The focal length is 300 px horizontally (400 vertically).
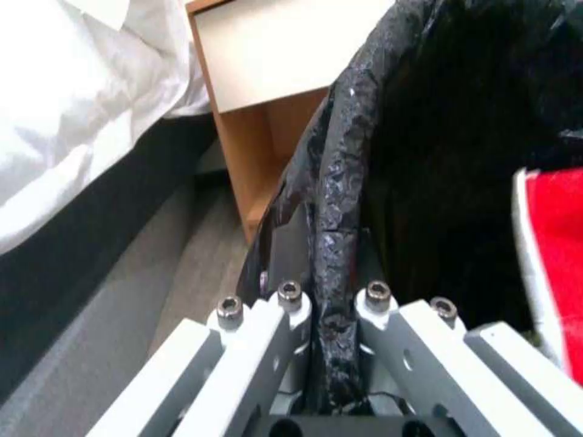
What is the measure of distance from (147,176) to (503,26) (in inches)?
21.07

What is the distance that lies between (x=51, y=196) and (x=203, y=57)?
354mm

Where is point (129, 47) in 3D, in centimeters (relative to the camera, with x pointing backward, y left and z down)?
(-42.3, 23.7, -18.6)

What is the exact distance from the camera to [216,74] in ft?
1.951

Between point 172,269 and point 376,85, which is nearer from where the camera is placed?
point 376,85

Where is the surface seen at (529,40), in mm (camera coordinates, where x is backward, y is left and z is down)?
(-146, -118, -67)

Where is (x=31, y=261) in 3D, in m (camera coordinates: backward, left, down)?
(-0.338, 0.304, 0.036)

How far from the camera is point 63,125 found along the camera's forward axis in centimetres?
33.8

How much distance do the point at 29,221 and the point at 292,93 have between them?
0.425 m

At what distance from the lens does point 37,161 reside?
314mm

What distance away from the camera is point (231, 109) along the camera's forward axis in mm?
619

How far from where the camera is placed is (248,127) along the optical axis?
2.498 feet

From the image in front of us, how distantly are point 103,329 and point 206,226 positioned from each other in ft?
1.469

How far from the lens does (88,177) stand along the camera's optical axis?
37.7 centimetres

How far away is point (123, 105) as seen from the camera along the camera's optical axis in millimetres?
422

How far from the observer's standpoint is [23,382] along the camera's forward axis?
0.340m

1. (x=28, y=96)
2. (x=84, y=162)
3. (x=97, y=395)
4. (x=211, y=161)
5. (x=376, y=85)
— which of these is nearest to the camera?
(x=376, y=85)

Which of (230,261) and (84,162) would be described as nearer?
(84,162)

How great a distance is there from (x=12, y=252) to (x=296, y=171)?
35.5cm

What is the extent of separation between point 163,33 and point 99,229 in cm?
24.3

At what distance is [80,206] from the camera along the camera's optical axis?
1.291 feet

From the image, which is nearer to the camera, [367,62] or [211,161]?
[367,62]

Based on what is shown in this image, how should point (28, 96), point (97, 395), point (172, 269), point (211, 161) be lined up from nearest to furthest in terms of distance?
point (28, 96) < point (97, 395) < point (172, 269) < point (211, 161)
